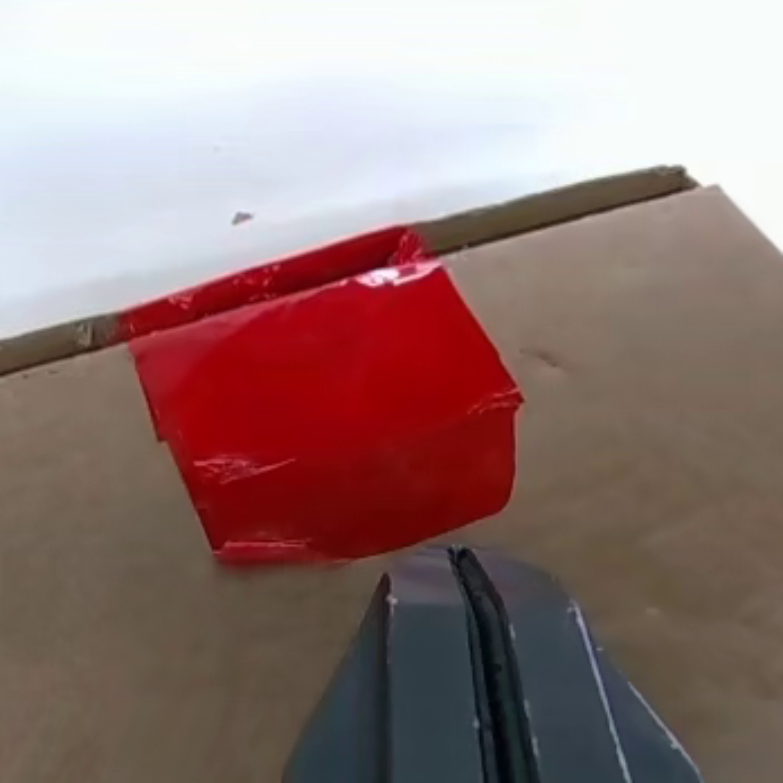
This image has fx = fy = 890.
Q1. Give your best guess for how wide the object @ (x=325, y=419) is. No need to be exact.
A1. approx. 2 inches

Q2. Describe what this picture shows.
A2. A dark gripper points toward a patch of shiny red tape stuck over the edge of a brown cardboard surface, with a bright white area behind it.

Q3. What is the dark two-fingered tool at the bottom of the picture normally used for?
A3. Gripping and picking up objects

